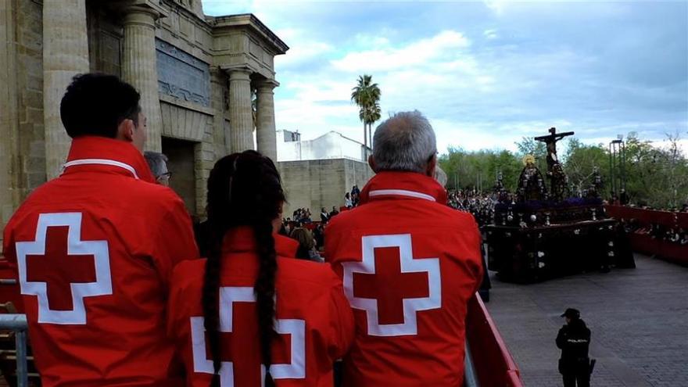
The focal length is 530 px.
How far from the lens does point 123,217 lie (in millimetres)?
2025

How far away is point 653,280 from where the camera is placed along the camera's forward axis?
15.6 meters

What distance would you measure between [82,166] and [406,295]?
4.68 ft

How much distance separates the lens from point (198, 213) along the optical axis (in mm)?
16156

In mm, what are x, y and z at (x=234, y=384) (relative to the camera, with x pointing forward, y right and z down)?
(1907, -390, 682)

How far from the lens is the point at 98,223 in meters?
2.03

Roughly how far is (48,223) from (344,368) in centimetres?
134

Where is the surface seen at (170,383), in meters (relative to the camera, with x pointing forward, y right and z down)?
(2.11, -0.69, 0.75)

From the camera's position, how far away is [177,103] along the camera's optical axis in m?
14.7

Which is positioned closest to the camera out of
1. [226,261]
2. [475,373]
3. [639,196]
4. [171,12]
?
[226,261]

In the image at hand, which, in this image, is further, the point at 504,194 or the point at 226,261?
the point at 504,194

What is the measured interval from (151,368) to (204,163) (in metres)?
15.0

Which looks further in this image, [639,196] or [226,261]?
[639,196]

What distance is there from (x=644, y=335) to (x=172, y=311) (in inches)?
402

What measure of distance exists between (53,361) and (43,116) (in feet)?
28.6

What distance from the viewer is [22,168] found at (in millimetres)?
9273

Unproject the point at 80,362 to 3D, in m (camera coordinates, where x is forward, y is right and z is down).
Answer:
(2.00, -0.98, 0.63)

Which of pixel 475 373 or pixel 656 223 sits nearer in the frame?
pixel 475 373

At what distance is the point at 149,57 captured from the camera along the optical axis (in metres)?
11.9

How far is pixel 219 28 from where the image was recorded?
55.7 ft

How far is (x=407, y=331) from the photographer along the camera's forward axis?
218cm

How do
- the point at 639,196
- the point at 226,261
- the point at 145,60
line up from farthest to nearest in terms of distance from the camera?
the point at 639,196, the point at 145,60, the point at 226,261

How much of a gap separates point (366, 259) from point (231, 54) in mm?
16097
